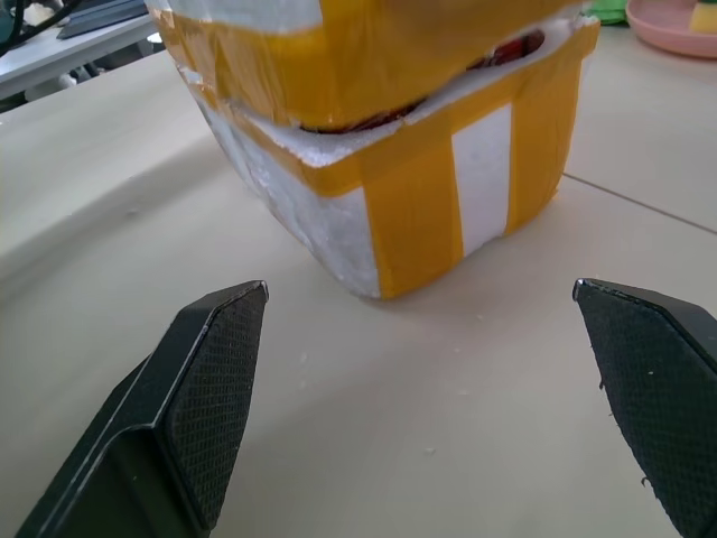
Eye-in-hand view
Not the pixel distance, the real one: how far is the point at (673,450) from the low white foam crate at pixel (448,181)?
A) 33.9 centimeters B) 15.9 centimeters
B) 15.9 centimeters
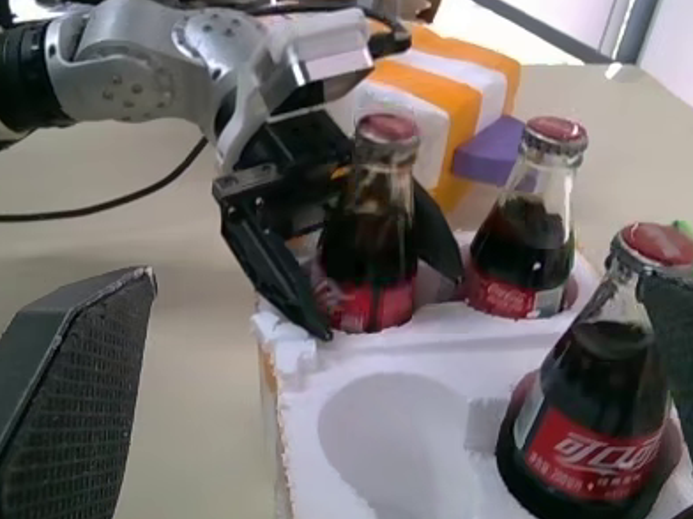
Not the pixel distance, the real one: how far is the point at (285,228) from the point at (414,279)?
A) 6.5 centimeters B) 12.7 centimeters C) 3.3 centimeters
A) 6.5 centimeters
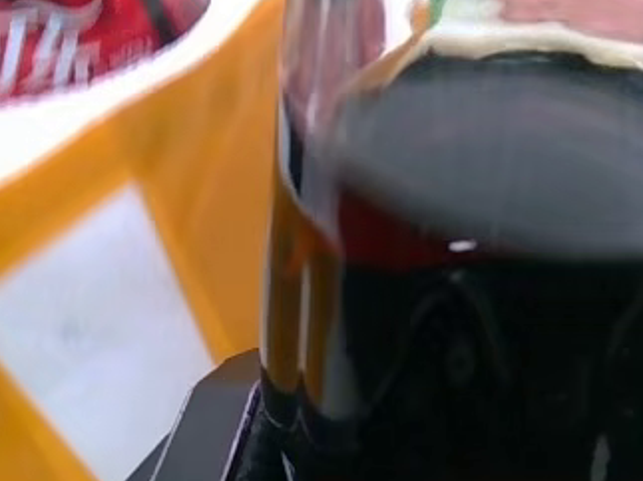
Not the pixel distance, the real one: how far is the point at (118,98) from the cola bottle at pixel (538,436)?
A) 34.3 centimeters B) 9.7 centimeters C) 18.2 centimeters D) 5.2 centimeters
B) 9.7 centimeters
